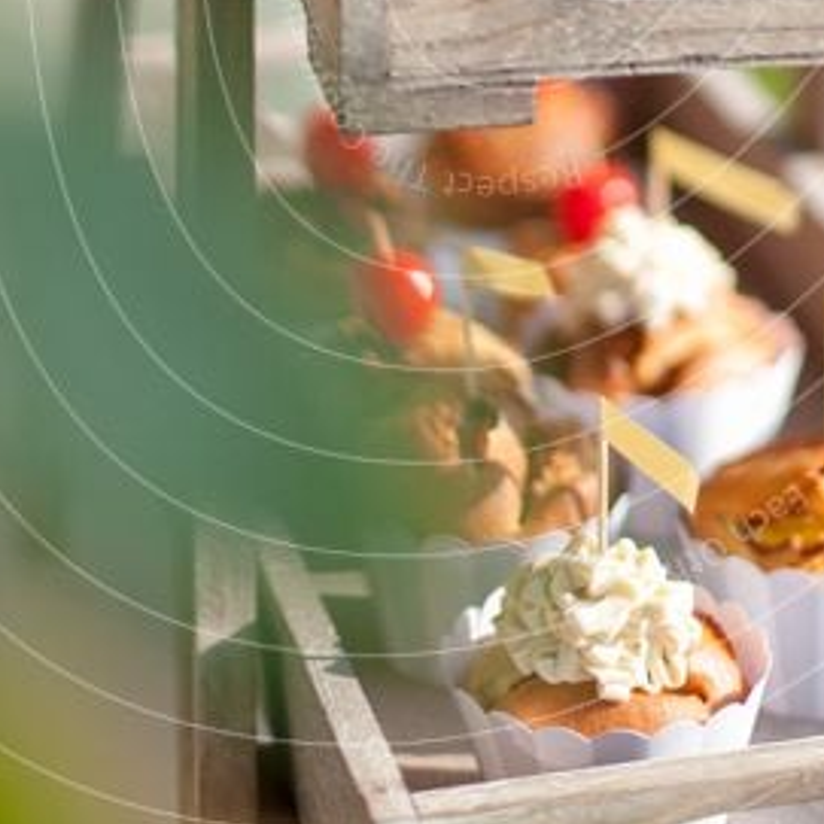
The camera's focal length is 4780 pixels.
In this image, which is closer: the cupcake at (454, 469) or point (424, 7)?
point (424, 7)
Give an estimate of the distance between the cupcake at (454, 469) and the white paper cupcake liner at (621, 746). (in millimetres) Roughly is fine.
121
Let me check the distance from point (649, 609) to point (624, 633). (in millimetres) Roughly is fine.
8
